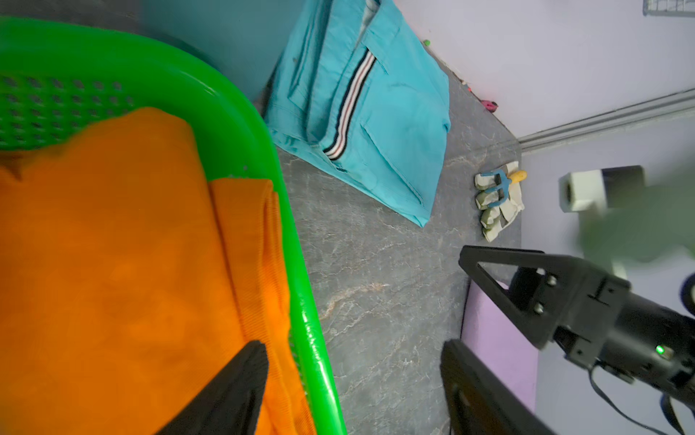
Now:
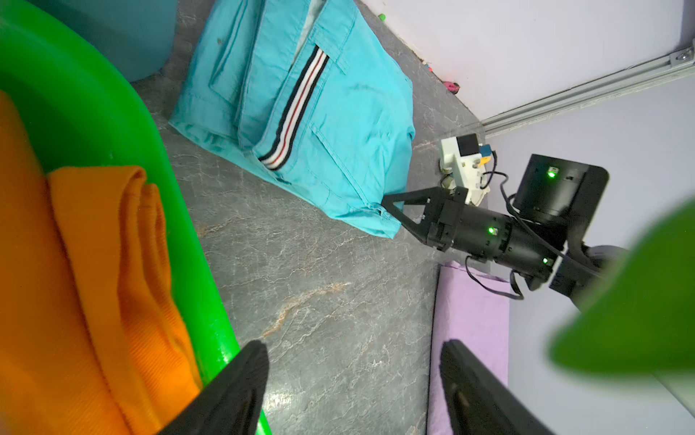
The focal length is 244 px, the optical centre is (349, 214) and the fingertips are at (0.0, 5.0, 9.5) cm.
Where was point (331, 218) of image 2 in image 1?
[375, 225]
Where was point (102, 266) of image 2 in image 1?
[249, 247]
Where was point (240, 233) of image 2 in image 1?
[303, 232]
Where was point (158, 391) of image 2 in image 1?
[275, 338]
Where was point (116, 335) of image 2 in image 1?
[255, 295]
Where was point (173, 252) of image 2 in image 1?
[284, 240]
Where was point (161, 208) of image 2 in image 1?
[279, 209]
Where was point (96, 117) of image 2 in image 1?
[238, 139]
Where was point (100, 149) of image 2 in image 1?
[238, 162]
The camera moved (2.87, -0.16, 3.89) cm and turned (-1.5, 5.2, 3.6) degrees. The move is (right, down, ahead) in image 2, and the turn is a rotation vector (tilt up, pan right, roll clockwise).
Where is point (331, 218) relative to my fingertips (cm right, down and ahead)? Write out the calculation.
Match in image 1: (375, 225)
Lens distortion: small
With the camera's turn undone = (375, 225) rotated by (1.5, -5.2, -3.6) degrees = (353, 218)
Parallax in x = 353 − 331 = 22 px
Pixels from centre = 353 − 349 = 4 px
Depth = (focal length × move right − pixels from centre × move ahead) / parallax = (244 × 2.87 − 4 × 3.89) / 22 = (700.28 − 15.56) / 22 = 684.72 / 22 = 31.1 cm
Right of the camera = (x − centre x) × depth / focal length = (331 − 349) × 31.1 / 244 = -2.3 cm
Down from the camera = (y − centre y) × depth / focal length = (218 − 214) × 31.1 / 244 = 0.5 cm
Offset = (right, down, depth) − fingertips = (-2.3, 0.5, 31.1) − (0.0, 5.0, 9.5) = (-2.3, -4.5, 21.6) cm
Between the fingers? no
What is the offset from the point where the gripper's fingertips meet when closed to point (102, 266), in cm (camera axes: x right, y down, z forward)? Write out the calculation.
Match in image 1: (249, 247)
Lens distortion: small
With the camera's turn undone = (249, 247) rotated by (1.5, -5.2, -3.6) degrees = (225, 249)
Parallax in x = 225 − 102 = 123 px
Pixels from centre = 225 − 349 = -124 px
Depth = (focal length × move right − pixels from centre × move ahead) / parallax = (244 × 2.87 − (-124) × 3.89) / 123 = (700.28 − (-482.36)) / 123 = 1182.64 / 123 = 9.6 cm
Right of the camera ≈ -9.8 cm
Down from the camera ≈ 1.9 cm
Offset = (right, down, depth) − fingertips = (-9.8, 1.9, 9.6) − (0.0, 5.0, 9.5) = (-9.8, -3.1, 0.1) cm
Between the fingers? no
